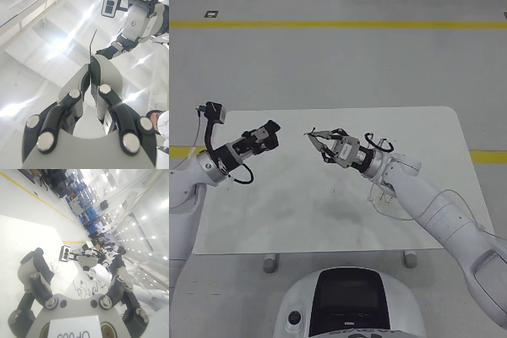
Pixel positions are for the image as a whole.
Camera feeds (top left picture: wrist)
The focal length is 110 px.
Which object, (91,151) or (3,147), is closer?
(91,151)

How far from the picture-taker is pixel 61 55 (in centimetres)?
526.2

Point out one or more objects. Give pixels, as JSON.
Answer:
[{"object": "zip tie", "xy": [90, 50]}]

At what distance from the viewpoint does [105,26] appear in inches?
210.72

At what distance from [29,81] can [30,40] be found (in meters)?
1.781

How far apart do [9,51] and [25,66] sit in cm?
79.4

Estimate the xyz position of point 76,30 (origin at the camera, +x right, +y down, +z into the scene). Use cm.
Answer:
(-39.0, -262.7, 507.6)

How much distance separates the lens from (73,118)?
92mm

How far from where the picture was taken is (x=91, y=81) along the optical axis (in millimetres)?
118

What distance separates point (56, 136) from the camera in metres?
0.068

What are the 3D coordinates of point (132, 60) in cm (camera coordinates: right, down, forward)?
(257.8, -132.4, 575.5)

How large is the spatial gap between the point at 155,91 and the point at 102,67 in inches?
279.34

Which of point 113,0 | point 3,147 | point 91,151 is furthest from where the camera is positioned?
point 3,147

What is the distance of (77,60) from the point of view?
5408 millimetres

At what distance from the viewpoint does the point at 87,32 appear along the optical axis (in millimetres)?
5187

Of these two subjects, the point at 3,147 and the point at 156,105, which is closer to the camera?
the point at 3,147

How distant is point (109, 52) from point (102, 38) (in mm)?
5686

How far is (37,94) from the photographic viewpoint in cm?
485.2
